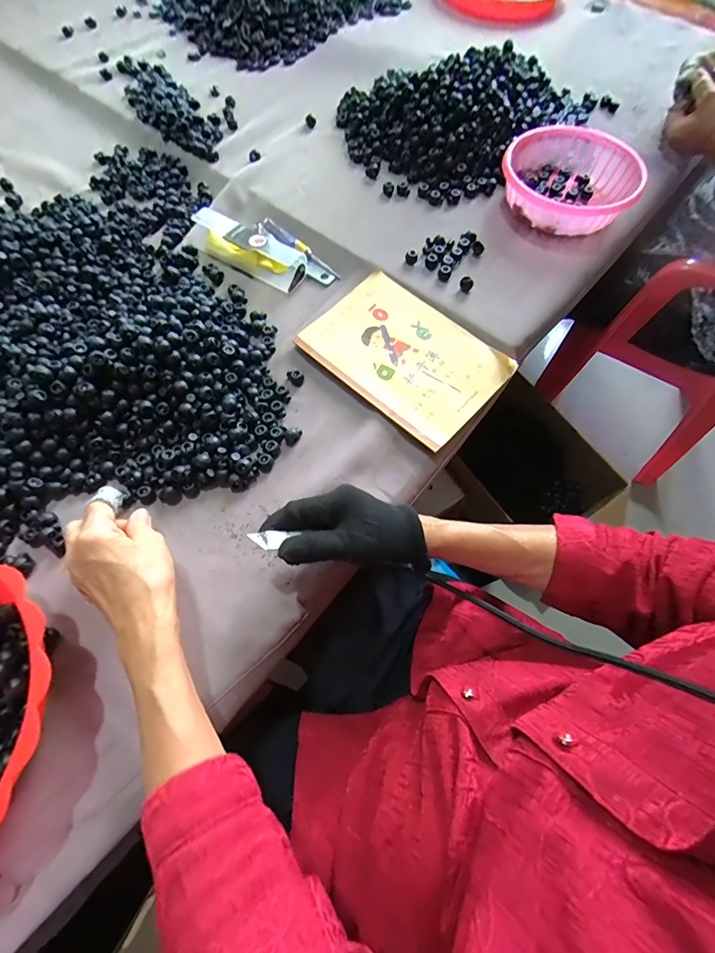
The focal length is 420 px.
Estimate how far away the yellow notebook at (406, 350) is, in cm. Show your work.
Edges: (337, 302), (479, 410)
True span ≈ 19.6 cm
Span in pixels = sqrt((479 - 337)^2 + (410 - 302)^2) = 178 px
Distance = focal length * true span / span in pixels = 420 * 19.6 / 178 = 46.2 cm
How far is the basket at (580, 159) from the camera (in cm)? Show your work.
Edges: (502, 175), (648, 175)
True span ≈ 18.1 cm
Span in pixels = 648 - 502 = 146 px
Distance = focal length * true span / span in pixels = 420 * 18.1 / 146 = 52.1 cm
